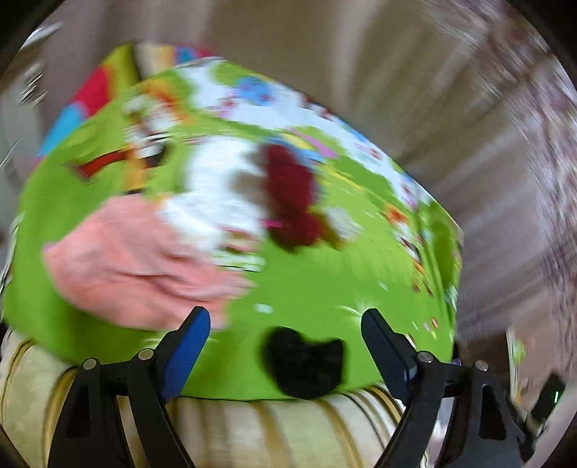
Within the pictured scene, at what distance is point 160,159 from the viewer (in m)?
0.25

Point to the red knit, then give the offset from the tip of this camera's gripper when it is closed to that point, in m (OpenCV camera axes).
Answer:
(292, 194), offset (0.008, -0.090, 0.098)

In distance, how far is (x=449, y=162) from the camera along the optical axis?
0.54 m

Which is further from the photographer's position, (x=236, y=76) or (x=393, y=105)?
(x=393, y=105)

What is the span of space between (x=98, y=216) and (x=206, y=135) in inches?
10.23

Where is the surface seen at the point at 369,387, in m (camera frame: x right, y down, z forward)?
(0.111, 0.183, 0.236)

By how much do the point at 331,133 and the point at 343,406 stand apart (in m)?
0.60

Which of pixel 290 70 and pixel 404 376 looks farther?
pixel 290 70

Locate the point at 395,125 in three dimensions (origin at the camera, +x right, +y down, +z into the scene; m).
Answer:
(0.321, -0.356, 0.518)

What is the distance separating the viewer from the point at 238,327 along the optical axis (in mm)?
208

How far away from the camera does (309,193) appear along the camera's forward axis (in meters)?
0.23

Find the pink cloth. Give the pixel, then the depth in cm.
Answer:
[130,263], 13.7 cm

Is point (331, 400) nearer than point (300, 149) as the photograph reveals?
Yes

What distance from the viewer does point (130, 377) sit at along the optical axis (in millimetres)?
52

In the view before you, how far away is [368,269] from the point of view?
0.36 meters

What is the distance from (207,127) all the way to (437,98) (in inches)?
22.68

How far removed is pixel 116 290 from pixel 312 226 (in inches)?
8.25

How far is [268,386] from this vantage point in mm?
191

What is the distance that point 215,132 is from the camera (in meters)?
0.34
